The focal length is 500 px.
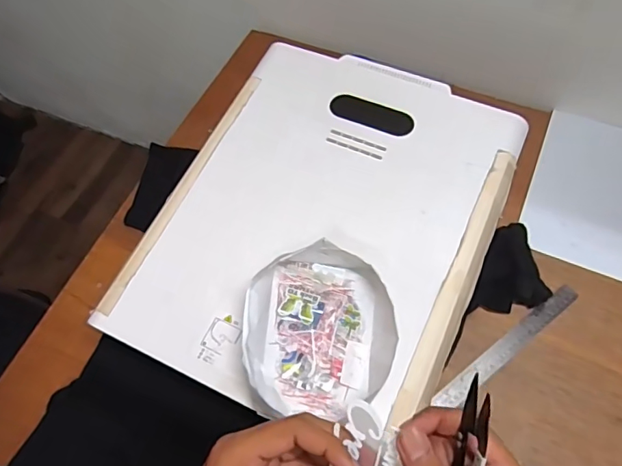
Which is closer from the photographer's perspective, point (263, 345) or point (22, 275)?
point (263, 345)

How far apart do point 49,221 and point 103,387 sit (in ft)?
4.55

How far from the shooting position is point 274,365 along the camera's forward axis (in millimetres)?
549

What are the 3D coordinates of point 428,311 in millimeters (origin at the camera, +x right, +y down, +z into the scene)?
(136, 91, 578)

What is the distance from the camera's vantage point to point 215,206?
0.67 metres

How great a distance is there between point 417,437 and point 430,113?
0.51 m

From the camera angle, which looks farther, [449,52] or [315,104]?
[449,52]

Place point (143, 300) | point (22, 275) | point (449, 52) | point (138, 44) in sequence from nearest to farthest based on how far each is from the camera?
point (143, 300)
point (449, 52)
point (22, 275)
point (138, 44)

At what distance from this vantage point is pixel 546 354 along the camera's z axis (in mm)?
708

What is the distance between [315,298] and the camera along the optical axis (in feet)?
1.89

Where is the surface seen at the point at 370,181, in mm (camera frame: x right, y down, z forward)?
(80, -69, 665)

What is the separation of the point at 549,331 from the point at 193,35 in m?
1.87

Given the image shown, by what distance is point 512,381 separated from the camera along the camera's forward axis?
2.281 feet

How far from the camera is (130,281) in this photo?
618mm

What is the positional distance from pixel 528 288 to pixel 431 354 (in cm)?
26.3

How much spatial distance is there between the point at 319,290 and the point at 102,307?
268 mm

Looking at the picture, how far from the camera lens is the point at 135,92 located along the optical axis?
201.2 cm

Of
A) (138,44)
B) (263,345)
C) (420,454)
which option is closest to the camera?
(420,454)

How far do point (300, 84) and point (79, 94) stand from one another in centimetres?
158.8

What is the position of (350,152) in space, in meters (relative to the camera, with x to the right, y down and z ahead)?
(0.054, -0.112, 0.684)

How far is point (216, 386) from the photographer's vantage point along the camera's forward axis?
0.56 m

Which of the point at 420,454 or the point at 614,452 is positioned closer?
the point at 420,454

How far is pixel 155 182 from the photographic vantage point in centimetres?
89.1
